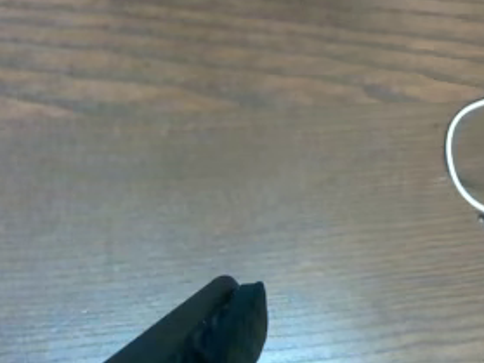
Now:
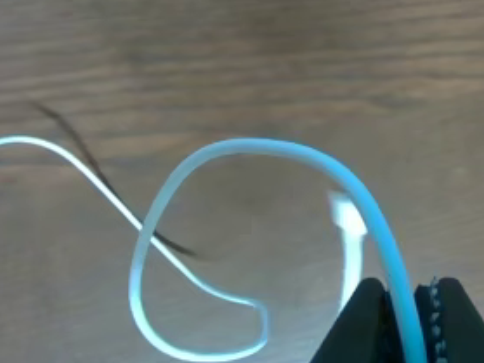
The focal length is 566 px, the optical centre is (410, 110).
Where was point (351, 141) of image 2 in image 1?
[337, 128]
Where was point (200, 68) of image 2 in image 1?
[188, 19]
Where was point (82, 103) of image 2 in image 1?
[48, 32]
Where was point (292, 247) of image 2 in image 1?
[256, 230]
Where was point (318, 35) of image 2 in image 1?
[321, 9]
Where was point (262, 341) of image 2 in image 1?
hidden
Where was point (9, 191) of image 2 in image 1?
out of view
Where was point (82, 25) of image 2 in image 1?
out of view
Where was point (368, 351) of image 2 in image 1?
on the gripper
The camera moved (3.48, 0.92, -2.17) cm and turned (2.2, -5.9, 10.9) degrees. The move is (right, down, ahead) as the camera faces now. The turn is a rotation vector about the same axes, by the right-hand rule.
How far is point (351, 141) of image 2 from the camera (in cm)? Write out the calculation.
Same point in image 1: (337, 128)
Lens distortion: small
Without the rotation = (337, 128) rotated by (-2.2, 5.9, -10.9) degrees = (402, 157)
Shift in x = 402 - 351 = 51 px
Pixels from centre = 402 - 410 = -8 px
Depth = (focal length * move right - pixels from centre * move ahead) / shift = (566 * 3.48 - (-8) * (-2.17)) / 51 = (1969.68 - 17.36) / 51 = 1952.32 / 51 = 38.3 cm
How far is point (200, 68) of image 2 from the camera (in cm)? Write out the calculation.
Same point in image 1: (188, 19)
Lens distortion: small
Without the rotation = (188, 19) rotated by (-2.2, 5.9, -10.9) degrees = (243, 80)
Shift in x = 243 - 200 = 43 px
Pixels from centre = 243 - 410 = -167 px
Depth = (focal length * move right - pixels from centre * move ahead) / shift = (566 * 3.48 - (-167) * (-2.17)) / 43 = (1969.68 - 362.39) / 43 = 1607.29 / 43 = 37.4 cm
